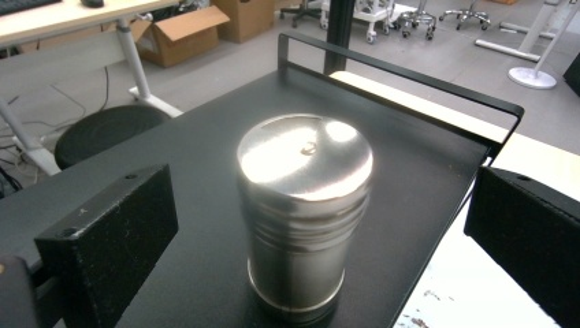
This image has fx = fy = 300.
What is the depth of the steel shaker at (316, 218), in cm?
8.9
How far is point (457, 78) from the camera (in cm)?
206.1
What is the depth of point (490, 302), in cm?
28.2
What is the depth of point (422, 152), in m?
0.21
